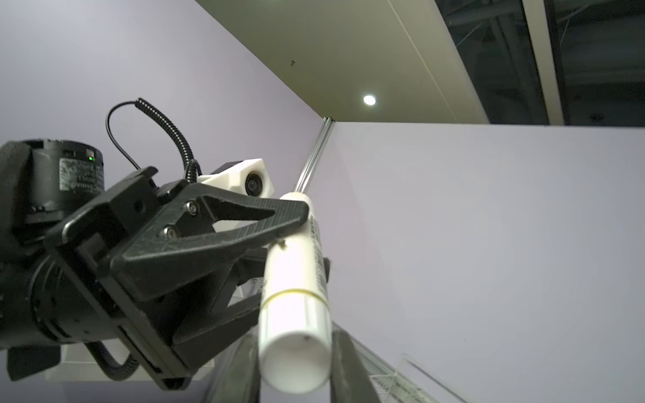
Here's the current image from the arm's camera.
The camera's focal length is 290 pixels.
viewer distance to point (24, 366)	6 inches
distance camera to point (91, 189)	7 inches
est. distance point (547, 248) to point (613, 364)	6 inches
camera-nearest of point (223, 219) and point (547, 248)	point (223, 219)
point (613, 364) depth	18 inches
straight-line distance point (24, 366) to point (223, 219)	6 inches
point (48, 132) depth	20 inches
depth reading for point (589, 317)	19 inches
